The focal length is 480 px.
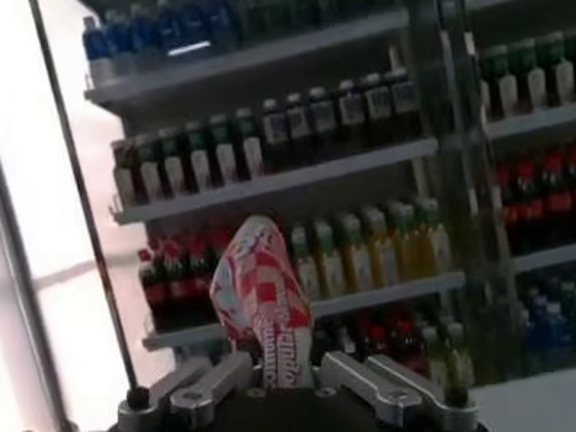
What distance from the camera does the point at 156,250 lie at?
1.371m

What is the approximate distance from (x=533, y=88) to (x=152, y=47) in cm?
101.5

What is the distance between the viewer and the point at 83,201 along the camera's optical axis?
45.62 inches

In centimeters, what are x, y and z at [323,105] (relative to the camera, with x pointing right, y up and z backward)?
(9.1, 29.1, -128.8)

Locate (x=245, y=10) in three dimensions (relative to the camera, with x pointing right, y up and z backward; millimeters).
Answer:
(-117, 544, -1280)

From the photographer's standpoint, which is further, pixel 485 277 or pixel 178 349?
pixel 178 349

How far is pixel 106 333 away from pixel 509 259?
155.7 centimetres

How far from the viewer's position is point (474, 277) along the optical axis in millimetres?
1269

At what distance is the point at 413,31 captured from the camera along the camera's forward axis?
4.236 feet

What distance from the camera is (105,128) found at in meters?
1.610

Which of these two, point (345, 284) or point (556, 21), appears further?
point (556, 21)

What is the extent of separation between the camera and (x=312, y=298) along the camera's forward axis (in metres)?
1.302

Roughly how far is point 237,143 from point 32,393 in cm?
152.4

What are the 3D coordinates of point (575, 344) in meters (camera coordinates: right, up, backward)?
(0.771, -0.345, -1.336)

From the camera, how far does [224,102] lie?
5.103 ft

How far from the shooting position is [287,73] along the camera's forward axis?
59.14 inches

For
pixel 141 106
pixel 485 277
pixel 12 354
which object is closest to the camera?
pixel 485 277

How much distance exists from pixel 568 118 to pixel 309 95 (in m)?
0.667

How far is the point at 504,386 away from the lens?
1.935 feet

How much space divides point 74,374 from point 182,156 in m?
1.249

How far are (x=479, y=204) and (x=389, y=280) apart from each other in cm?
29.8

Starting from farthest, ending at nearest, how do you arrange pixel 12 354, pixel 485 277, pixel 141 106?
pixel 12 354
pixel 141 106
pixel 485 277
